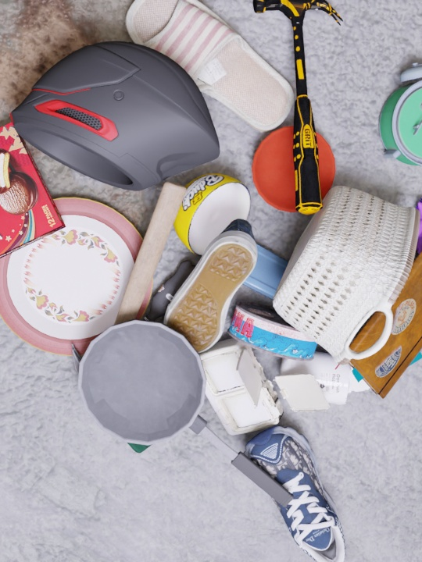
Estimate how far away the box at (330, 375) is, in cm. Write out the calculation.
Edge pixels: (280, 366), (369, 389)
True span across the view ≈ 14.0 cm
Span in the image = √((369 - 280)² + (389 - 366)²) = 92 px
Focal length ≈ 720 px
Depth = focal length × true span / span in the image = 720 × 14.0 / 92 = 109.6 cm
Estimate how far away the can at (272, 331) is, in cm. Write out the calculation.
Edge pixels: (231, 318), (317, 346)
True span across the view ≈ 12.9 cm
Span in the image = √((317 - 231)² + (346 - 318)²) = 90 px
Depth = focal length × true span / span in the image = 720 × 12.9 / 90 = 103.2 cm
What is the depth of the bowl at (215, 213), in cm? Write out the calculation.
Edge pixels: (179, 238), (245, 186)
True span across the view ≈ 11.8 cm
Span in the image = √((245 - 179)² + (238 - 186)²) = 84 px
Depth = focal length × true span / span in the image = 720 × 11.8 / 84 = 101.1 cm
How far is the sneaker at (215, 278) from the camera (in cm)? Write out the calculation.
Edge pixels: (249, 223), (175, 330)
True span across the view ≈ 18.3 cm
Span in the image = √((249 - 175)² + (330 - 223)²) = 130 px
Depth = focal length × true span / span in the image = 720 × 18.3 / 130 = 101.4 cm
